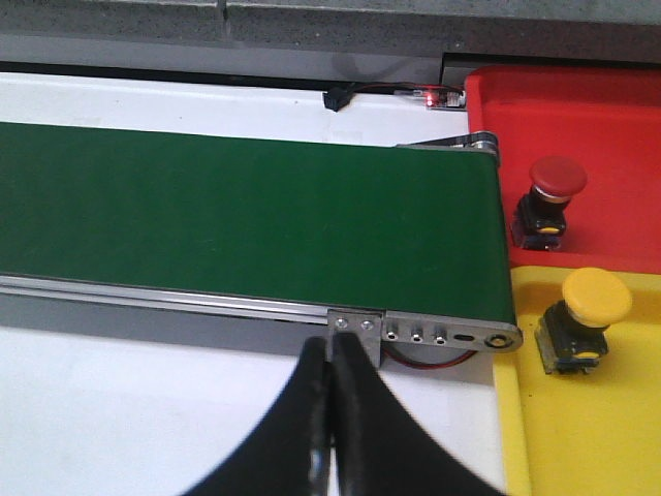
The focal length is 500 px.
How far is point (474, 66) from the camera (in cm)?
50.5
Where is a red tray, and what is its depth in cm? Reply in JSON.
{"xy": [609, 115], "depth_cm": 50.4}
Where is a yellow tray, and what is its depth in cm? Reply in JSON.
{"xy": [578, 435], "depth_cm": 31.0}
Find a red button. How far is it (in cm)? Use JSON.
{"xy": [553, 190], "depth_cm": 34.6}
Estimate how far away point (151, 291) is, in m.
0.31
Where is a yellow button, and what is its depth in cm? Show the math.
Position in the image: (589, 311)
Edge pixels: (597, 269), (597, 327)
Size in the image = 327 - 269 = 58 px
Real size ~ 3.5 cm
Distance from the camera = focal length * real size / size in the image = 500 * 3.5 / 58 = 30.2 cm
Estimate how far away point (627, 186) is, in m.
0.45
